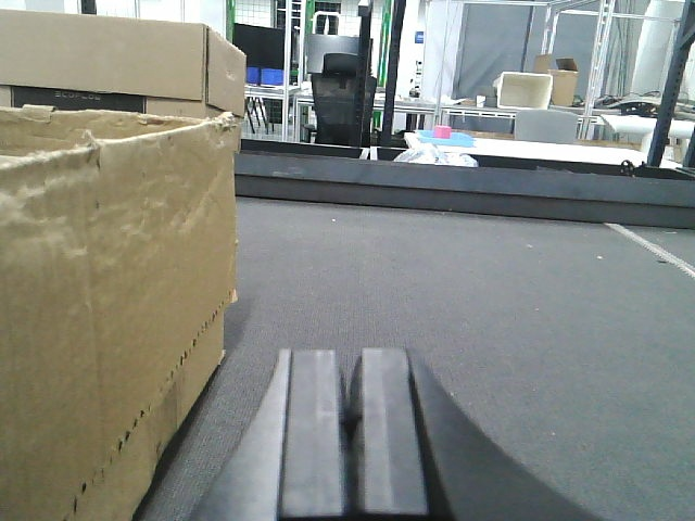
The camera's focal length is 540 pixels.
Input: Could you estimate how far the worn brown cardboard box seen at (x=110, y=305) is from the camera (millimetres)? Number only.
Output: 205
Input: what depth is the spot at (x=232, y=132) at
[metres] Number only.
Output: 0.414
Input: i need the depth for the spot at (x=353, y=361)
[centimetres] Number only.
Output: 54.7
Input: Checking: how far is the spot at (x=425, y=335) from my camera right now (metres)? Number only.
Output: 0.516
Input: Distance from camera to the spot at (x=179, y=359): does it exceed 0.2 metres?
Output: yes
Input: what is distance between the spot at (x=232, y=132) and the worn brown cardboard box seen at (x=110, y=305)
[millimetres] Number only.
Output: 235
